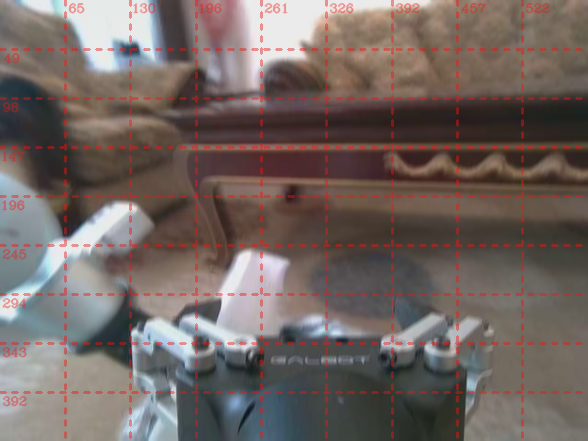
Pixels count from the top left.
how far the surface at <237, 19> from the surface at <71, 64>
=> approx 1.54 m
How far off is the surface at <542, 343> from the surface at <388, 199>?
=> Around 1.00 m, point to point.
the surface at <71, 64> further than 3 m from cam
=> No
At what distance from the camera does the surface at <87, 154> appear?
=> It's 1.20 m away.
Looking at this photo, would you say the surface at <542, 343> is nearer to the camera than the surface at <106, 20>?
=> Yes
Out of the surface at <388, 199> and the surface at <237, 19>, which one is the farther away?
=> The surface at <237, 19> is farther.
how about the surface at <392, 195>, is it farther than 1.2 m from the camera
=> Yes
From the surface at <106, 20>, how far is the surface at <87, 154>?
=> My estimate is 2.32 m.
